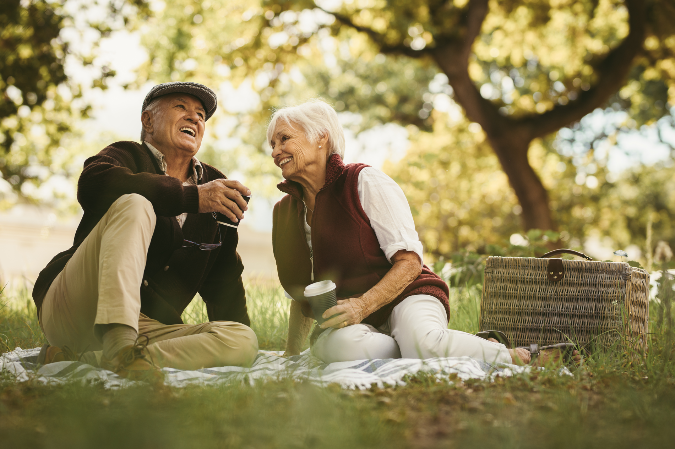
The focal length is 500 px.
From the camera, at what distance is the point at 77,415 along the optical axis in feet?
4.91

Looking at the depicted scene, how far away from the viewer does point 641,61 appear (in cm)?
1076

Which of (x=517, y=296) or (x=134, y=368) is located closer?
(x=134, y=368)

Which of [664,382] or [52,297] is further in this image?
[52,297]

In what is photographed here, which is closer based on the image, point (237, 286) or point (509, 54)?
point (237, 286)

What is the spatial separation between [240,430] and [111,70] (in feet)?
23.1

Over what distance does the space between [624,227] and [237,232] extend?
20516 millimetres

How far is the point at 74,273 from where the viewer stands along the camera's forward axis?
2.42 m

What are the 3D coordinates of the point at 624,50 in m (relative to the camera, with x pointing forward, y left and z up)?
(9.90, -5.63, 3.41)

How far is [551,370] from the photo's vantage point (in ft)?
7.41

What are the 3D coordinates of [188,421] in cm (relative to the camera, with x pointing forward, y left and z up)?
(156, 46, -61)

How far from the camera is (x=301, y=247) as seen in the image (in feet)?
9.95

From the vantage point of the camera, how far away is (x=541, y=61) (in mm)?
11734

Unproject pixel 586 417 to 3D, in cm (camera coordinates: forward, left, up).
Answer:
(165, -82, -63)

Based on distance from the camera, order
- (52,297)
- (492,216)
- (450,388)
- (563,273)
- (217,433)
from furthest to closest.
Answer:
(492,216), (563,273), (52,297), (450,388), (217,433)

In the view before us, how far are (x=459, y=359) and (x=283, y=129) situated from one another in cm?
160

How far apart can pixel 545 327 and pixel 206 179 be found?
2.28m

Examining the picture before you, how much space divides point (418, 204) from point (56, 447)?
941 centimetres

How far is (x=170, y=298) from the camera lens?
295cm

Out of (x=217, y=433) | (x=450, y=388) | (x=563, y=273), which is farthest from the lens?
(x=563, y=273)

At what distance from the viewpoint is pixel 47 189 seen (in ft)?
64.3

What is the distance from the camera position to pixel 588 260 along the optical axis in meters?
3.02

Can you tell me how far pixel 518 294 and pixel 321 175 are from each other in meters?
1.42
